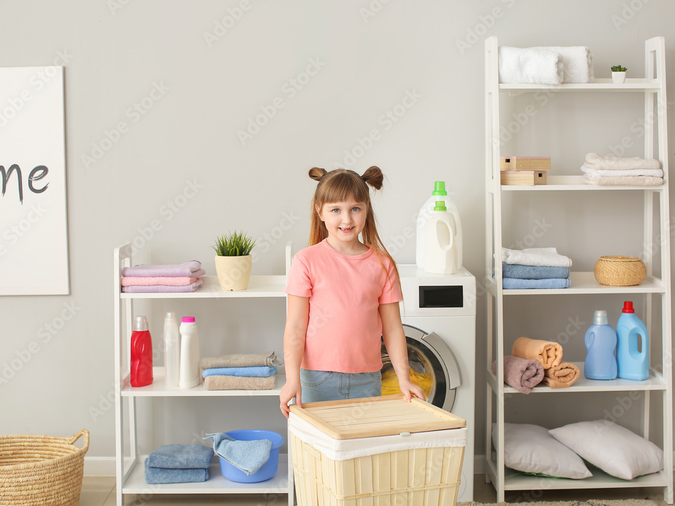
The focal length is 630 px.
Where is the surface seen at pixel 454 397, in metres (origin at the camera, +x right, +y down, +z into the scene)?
(0.41, 0.51, 2.24)

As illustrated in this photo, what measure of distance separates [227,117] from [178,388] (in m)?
1.05

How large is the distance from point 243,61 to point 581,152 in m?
1.38

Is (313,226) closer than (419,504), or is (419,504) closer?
(419,504)

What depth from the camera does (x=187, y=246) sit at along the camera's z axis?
252 centimetres

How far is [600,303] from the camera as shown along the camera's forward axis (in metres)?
2.58

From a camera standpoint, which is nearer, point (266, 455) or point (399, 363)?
point (399, 363)

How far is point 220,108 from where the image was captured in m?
2.48

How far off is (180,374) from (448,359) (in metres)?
0.95

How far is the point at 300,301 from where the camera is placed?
1624mm

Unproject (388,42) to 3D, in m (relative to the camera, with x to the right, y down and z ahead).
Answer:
(0.20, -0.82, 2.47)

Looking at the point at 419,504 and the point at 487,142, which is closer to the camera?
the point at 419,504

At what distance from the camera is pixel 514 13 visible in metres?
2.48

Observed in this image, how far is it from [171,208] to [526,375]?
1.49 m

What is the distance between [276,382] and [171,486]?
0.53 metres

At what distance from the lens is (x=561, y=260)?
7.53 feet

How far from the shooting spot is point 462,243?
7.86ft

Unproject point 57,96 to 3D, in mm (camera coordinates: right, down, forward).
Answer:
(-1085, -606, 2438)

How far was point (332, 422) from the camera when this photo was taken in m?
1.35

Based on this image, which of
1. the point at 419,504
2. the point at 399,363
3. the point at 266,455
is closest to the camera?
the point at 419,504

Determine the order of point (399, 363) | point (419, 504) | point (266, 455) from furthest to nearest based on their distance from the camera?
point (266, 455), point (399, 363), point (419, 504)

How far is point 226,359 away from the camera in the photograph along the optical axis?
2.28m

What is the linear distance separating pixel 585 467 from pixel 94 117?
2.28 meters
